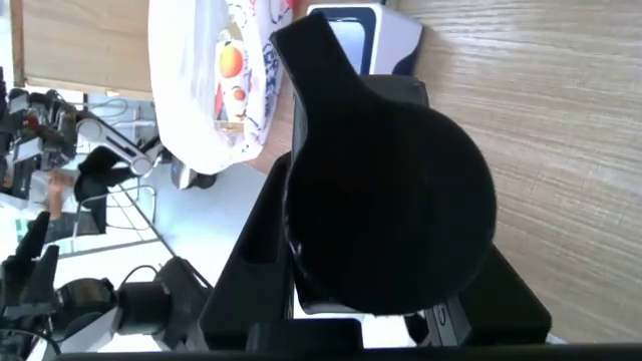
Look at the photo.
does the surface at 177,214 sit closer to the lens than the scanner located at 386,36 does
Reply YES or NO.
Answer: NO.
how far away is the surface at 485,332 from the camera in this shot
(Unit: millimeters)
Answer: 67 mm.
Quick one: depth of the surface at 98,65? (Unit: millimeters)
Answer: 709 mm.
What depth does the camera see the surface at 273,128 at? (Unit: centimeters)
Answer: 48.1 cm.
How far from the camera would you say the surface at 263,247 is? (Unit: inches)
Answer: 3.3 in.
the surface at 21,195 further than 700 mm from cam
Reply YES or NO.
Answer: YES.
